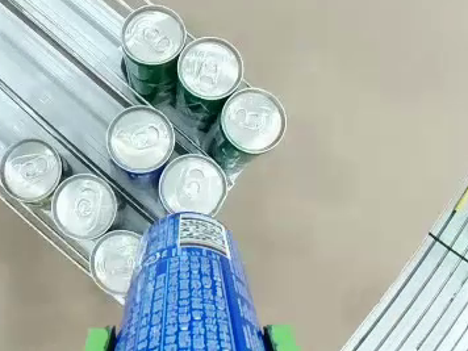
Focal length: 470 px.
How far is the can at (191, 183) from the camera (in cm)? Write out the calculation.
Real size ≈ 5.0 cm
Edge pixels: (159, 181), (226, 186)
Apparent size = √((226 - 159)² + (186 - 181)²) = 67 px
Distance from the camera = focal length · real size / apparent size = 470 · 5.0 / 67 = 35.1 cm
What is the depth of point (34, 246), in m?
0.479
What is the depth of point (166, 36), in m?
0.360
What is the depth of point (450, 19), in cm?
53.9
